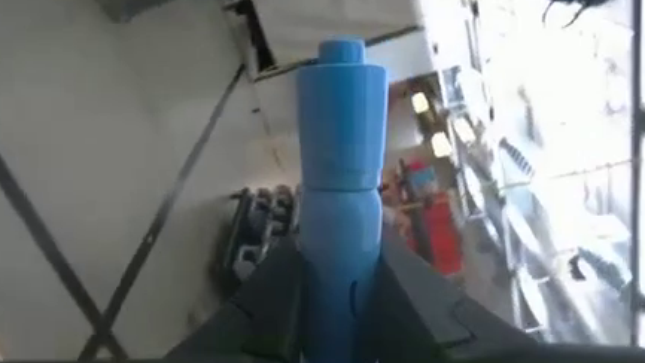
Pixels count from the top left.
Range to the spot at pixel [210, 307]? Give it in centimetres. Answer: 262.9 centimetres
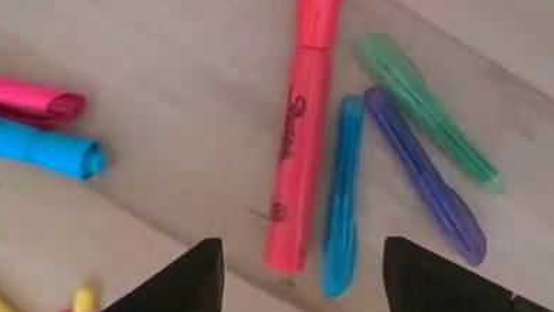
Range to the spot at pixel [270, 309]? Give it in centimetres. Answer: 21.7 centimetres
